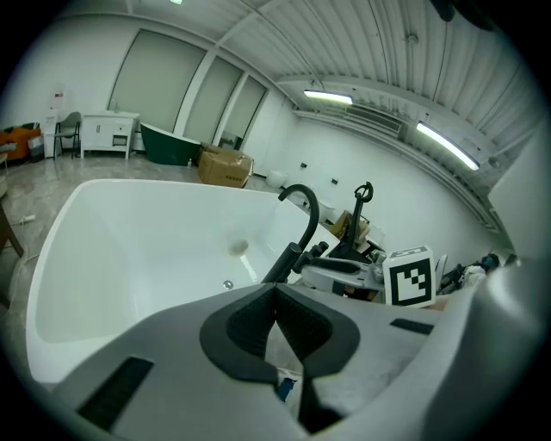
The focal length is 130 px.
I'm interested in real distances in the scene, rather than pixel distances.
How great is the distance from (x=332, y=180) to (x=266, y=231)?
296.6 centimetres

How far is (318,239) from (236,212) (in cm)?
69.2

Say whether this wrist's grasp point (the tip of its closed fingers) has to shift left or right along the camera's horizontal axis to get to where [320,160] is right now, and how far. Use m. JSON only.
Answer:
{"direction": "right", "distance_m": 1.347}

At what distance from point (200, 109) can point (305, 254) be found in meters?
3.729

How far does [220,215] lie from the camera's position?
0.885m

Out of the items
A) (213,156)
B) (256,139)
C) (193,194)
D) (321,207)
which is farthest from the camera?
(256,139)

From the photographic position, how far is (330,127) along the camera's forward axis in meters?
3.274

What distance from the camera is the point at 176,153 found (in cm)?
205.5

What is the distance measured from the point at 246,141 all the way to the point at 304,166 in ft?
6.319

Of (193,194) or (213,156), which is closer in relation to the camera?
(193,194)

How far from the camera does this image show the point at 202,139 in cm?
274.1

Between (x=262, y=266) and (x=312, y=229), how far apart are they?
33.26 inches

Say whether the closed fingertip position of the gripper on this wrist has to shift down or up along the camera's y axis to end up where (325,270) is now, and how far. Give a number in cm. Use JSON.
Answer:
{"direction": "down", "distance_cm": 2.3}

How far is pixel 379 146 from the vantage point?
253.9 centimetres

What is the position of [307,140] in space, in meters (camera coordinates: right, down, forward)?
(1.048, -2.592, 3.768)

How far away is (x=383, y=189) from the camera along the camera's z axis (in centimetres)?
260.7

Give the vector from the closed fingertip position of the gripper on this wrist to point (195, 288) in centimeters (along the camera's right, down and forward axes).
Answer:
(-50.0, 37.0, 56.9)

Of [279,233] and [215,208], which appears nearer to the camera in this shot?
[215,208]

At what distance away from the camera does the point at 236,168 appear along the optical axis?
219.3 centimetres

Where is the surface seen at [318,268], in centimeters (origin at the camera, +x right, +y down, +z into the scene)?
(6.9, 7.7, 19.7)

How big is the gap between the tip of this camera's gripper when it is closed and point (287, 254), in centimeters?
14.7

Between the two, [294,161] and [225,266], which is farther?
[294,161]

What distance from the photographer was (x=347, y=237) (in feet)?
3.853

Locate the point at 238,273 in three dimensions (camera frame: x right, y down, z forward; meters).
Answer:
(-0.270, 0.392, 0.908)

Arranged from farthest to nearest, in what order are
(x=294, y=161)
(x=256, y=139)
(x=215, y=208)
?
(x=294, y=161)
(x=256, y=139)
(x=215, y=208)

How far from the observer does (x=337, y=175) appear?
330.3 centimetres

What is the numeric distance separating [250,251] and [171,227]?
653mm
